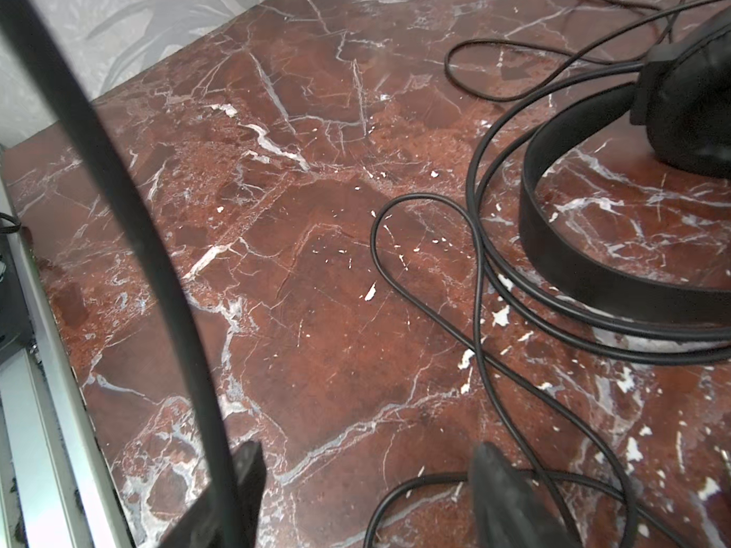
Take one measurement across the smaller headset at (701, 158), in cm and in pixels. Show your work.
Real size: about 16.0 cm
Edges: (701, 25), (701, 323)
Size in the image = 323 - 25 = 298 px
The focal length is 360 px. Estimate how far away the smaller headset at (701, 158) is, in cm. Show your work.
Depth = focal length * real size / size in the image = 360 * 16.0 / 298 = 19.3 cm
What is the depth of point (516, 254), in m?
0.24
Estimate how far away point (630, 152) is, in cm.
26.9
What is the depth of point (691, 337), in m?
0.17
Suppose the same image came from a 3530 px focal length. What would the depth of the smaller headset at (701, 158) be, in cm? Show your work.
Depth = focal length * real size / size in the image = 3530 * 16.0 / 298 = 189.5 cm
